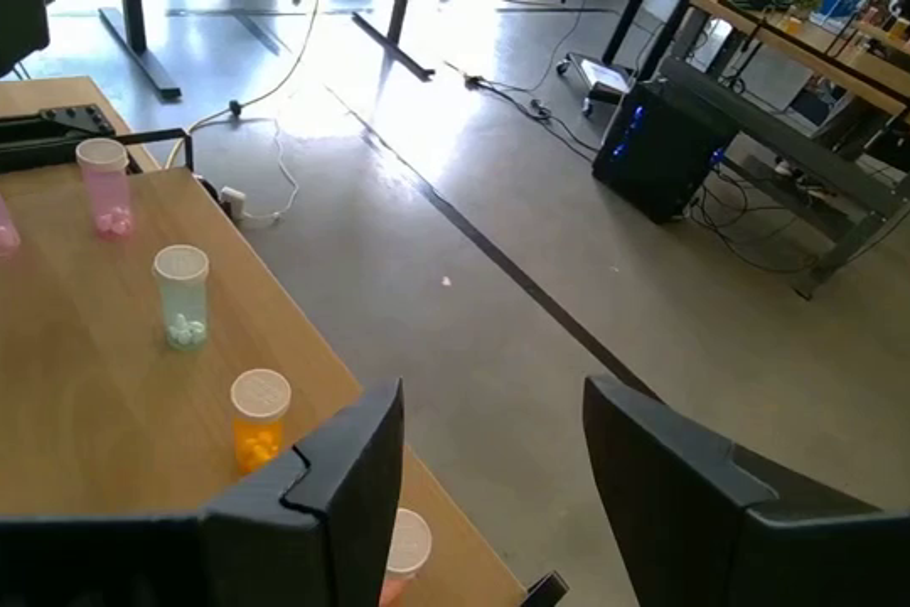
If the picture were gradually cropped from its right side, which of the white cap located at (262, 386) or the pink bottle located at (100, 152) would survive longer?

the pink bottle

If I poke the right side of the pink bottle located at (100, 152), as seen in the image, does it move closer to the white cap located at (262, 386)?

no

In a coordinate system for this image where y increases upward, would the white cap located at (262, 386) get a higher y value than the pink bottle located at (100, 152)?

no

